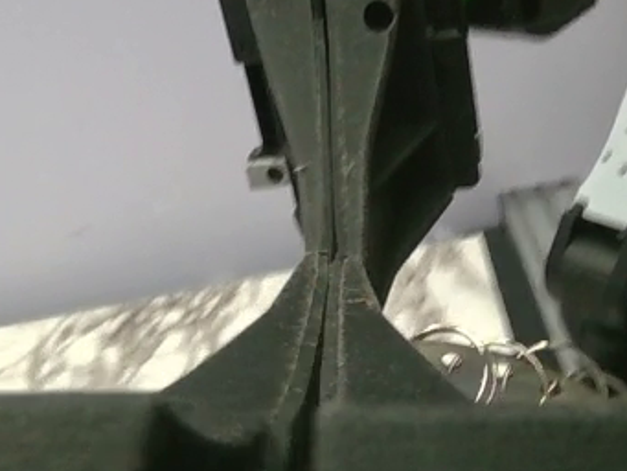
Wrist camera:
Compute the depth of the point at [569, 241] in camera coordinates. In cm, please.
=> 48.5
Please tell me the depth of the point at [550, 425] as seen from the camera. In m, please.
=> 0.033
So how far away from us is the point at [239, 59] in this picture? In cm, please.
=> 22.1
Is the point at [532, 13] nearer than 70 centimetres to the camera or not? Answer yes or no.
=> Yes
